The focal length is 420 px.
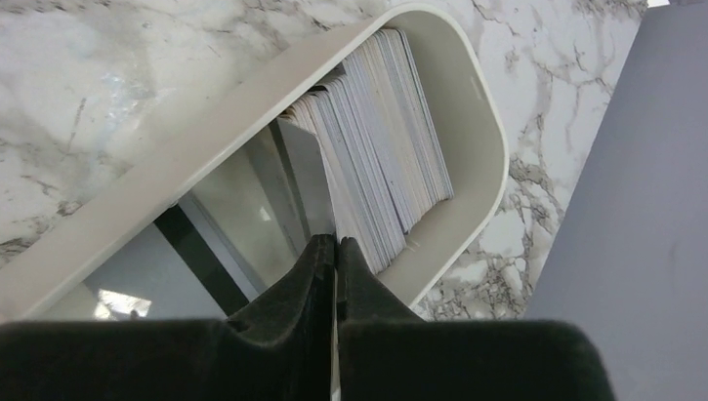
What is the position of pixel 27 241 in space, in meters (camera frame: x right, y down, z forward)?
(-0.127, 0.016, 0.163)

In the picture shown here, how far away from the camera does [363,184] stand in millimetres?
177

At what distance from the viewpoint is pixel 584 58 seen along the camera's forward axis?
354 millimetres

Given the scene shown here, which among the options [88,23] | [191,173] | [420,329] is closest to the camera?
[420,329]

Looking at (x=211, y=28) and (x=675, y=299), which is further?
(x=675, y=299)

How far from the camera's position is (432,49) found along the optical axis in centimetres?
17.5

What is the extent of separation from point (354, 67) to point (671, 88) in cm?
37.4

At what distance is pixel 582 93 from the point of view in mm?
361

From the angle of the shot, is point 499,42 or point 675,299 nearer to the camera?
point 499,42

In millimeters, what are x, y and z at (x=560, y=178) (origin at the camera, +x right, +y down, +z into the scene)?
(178, -19, 364)

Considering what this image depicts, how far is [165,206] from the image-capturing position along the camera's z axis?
0.119 m

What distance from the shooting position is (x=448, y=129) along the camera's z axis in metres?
0.199

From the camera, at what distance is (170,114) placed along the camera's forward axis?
18.3cm

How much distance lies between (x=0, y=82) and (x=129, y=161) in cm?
5.0

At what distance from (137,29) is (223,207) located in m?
0.083

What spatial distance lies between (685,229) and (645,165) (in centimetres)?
6.8

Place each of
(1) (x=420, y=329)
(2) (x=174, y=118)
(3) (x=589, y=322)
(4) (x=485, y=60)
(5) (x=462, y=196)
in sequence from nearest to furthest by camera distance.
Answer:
(1) (x=420, y=329) < (2) (x=174, y=118) < (5) (x=462, y=196) < (4) (x=485, y=60) < (3) (x=589, y=322)

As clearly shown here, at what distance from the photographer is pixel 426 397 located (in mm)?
30

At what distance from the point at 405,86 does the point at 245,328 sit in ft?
0.442

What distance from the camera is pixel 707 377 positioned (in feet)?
0.968

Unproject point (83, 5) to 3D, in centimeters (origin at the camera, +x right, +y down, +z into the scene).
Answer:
(-10.4, -7.5, 15.9)

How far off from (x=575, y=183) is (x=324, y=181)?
0.304m

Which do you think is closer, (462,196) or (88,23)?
(88,23)
